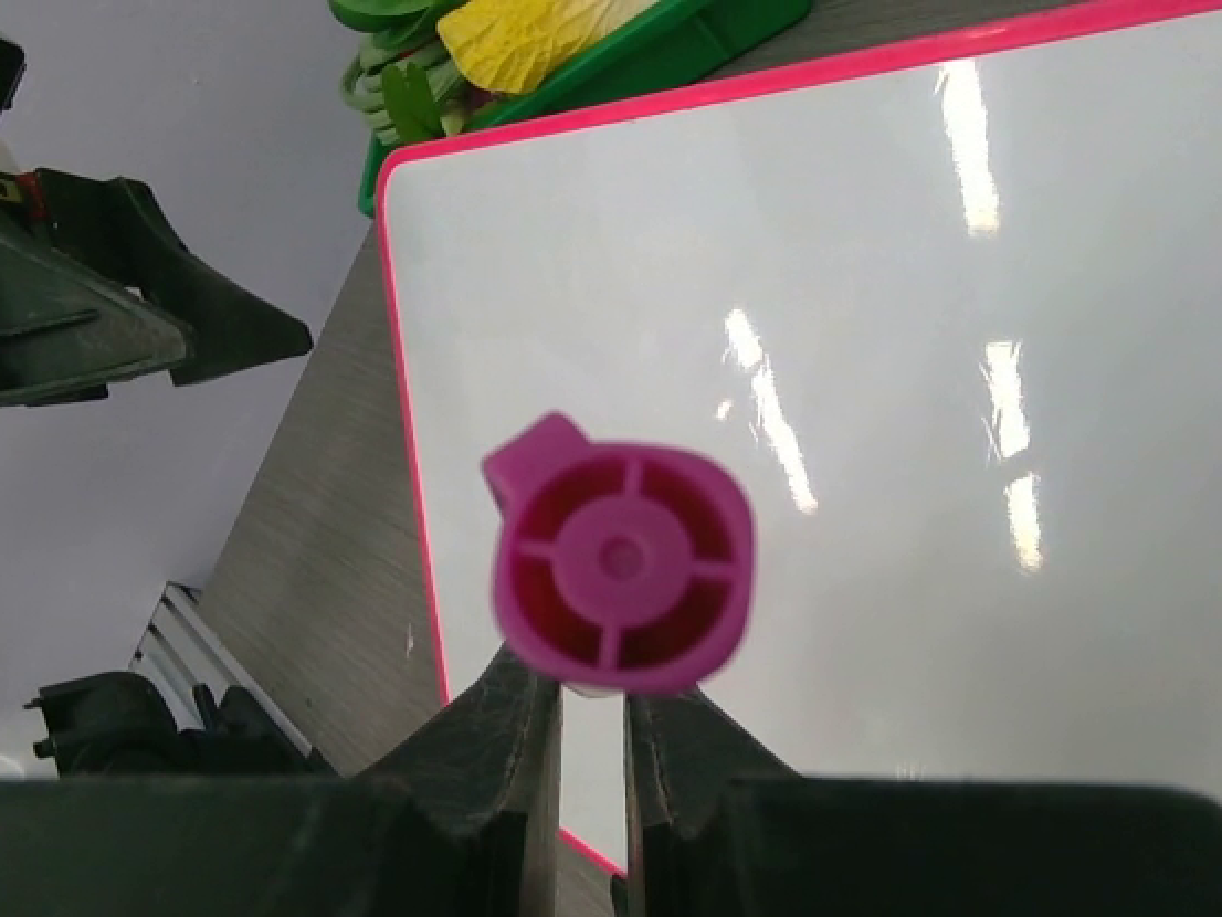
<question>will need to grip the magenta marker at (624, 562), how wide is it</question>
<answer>roughly 2.1 centimetres</answer>
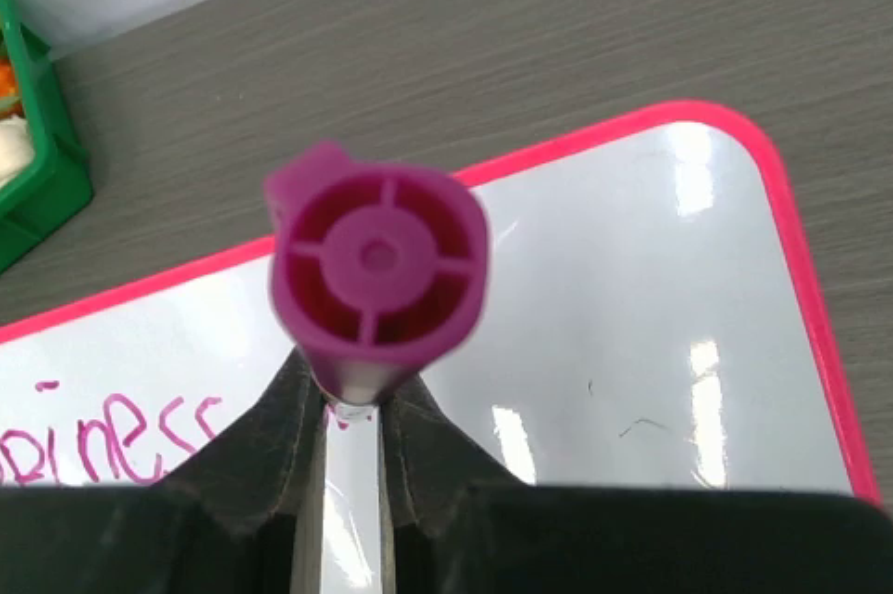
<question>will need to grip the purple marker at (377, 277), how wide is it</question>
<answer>roughly 1.6 centimetres</answer>
